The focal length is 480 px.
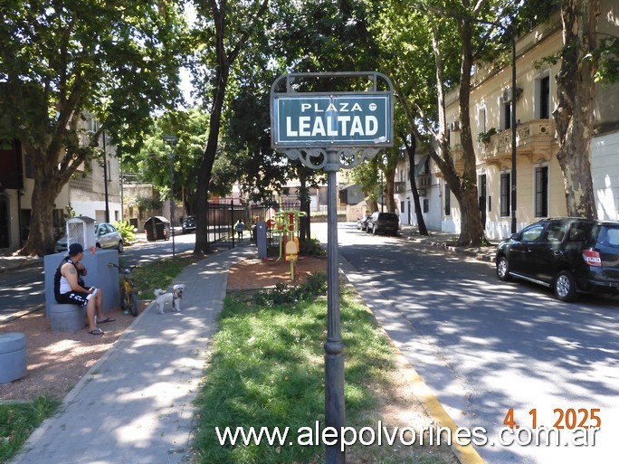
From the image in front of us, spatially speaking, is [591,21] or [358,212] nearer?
[591,21]

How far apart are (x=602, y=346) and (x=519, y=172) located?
1775cm

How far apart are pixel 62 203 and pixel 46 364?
2616cm

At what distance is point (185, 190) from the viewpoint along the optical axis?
49956 millimetres

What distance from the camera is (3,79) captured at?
16.8m

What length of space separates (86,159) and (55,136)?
13.9ft

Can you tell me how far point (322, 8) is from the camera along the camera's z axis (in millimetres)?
15453

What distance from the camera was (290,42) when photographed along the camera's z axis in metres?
15.8

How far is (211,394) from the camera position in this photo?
4550mm

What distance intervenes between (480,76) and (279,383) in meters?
26.1

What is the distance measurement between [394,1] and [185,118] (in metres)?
8.99

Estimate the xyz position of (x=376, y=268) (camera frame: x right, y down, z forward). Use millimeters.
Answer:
(2084, 1118, 14937)

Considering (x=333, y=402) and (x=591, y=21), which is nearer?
(x=333, y=402)

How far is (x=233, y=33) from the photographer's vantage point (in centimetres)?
1590

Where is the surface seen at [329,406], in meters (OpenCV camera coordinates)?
(0.15, 1.26, 3.48)

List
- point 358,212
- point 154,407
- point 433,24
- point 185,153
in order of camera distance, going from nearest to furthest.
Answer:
point 154,407
point 433,24
point 185,153
point 358,212

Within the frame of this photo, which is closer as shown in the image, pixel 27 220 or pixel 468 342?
pixel 468 342

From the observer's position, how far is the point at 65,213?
29.1 m

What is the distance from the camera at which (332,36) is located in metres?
15.4

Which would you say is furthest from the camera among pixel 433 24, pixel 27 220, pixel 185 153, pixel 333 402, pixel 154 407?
pixel 185 153

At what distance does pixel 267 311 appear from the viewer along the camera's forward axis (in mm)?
8215

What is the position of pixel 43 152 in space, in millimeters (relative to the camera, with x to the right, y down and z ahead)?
(-11418, -3425, 20726)

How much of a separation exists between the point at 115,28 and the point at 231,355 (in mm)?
12673
